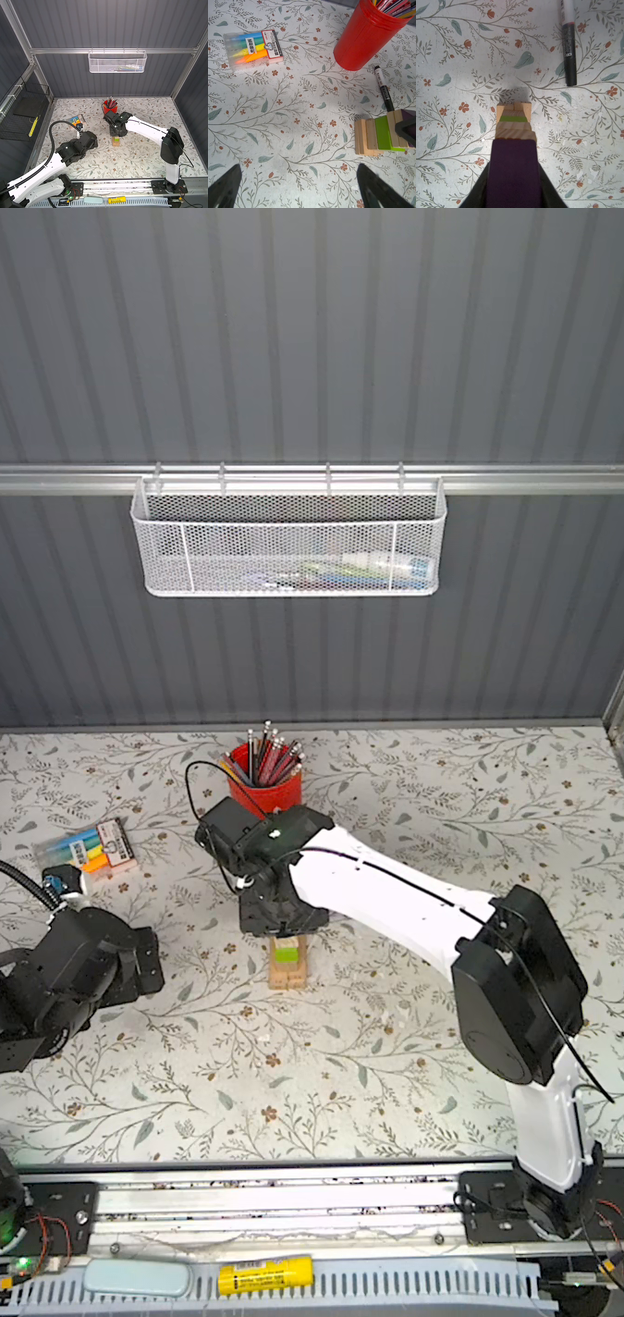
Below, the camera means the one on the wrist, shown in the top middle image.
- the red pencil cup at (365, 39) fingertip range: 30 cm.
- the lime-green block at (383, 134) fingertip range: 21 cm.
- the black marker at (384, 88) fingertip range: 37 cm.
